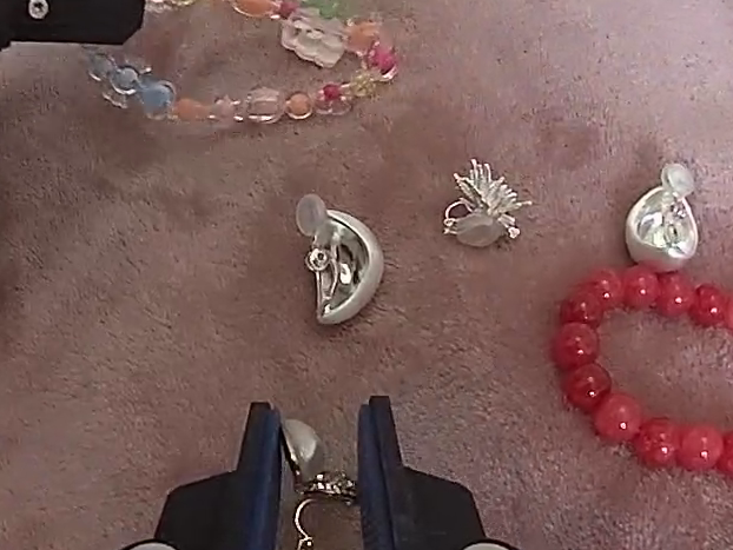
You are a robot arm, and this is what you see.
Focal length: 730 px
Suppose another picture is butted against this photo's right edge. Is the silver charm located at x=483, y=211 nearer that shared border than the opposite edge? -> yes
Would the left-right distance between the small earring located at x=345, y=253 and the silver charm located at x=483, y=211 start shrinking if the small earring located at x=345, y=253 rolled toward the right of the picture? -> yes
